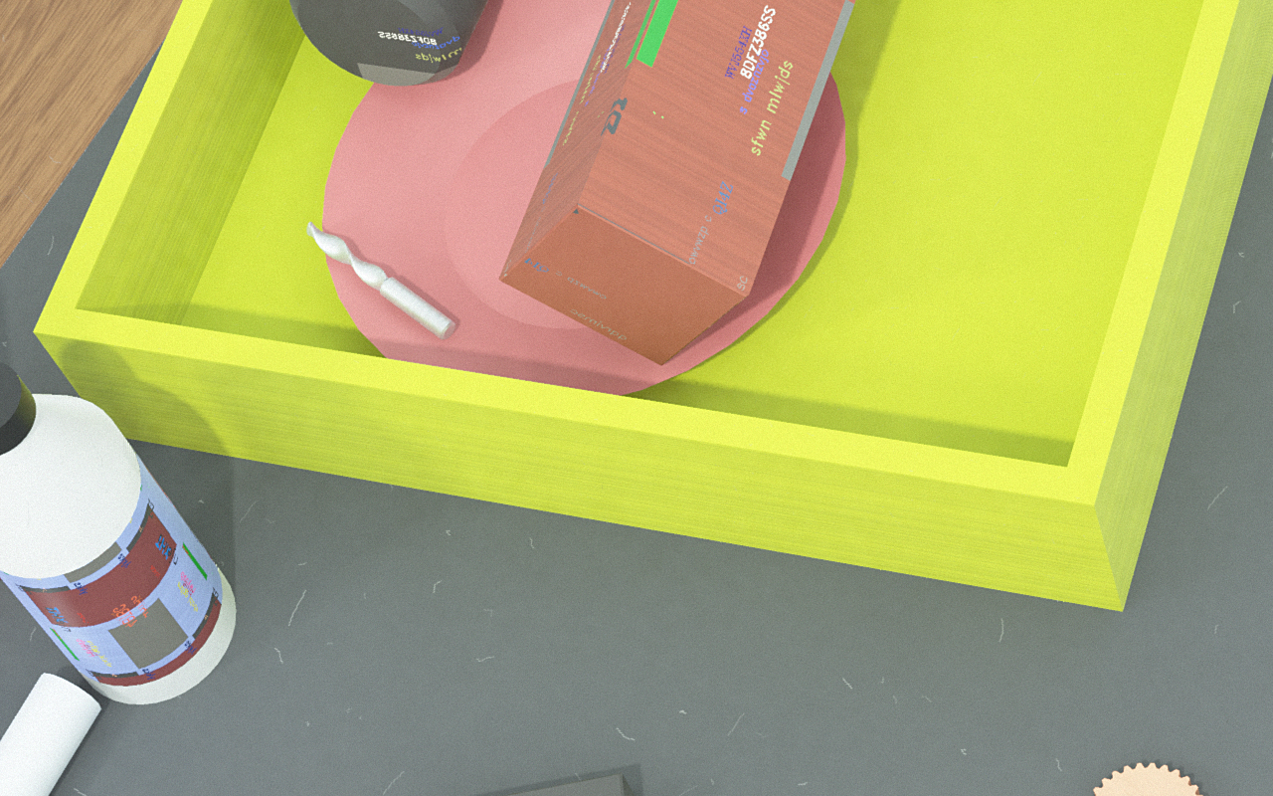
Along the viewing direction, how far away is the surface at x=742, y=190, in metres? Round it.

1.2 m

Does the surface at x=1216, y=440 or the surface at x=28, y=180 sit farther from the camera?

the surface at x=28, y=180

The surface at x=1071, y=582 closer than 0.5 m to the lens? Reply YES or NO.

NO

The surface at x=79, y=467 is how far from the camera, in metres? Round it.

1.2 m

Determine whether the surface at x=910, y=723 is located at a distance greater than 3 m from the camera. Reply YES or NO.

NO

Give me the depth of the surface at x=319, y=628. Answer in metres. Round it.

1.3 m

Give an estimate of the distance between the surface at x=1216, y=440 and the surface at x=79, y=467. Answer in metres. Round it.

0.4 m

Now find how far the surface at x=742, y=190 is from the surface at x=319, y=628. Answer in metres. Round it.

0.2 m

